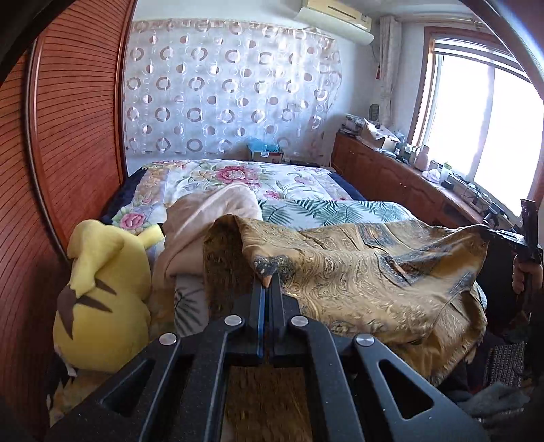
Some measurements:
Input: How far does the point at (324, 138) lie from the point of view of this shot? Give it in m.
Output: 2.07 meters
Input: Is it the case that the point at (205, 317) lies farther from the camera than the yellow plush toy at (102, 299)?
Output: nope
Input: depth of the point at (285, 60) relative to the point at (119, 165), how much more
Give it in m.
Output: 0.58 meters
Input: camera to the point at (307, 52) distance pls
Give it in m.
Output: 1.46 meters
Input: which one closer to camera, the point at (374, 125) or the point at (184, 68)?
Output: the point at (184, 68)
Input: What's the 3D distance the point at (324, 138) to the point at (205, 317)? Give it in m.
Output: 2.25 meters
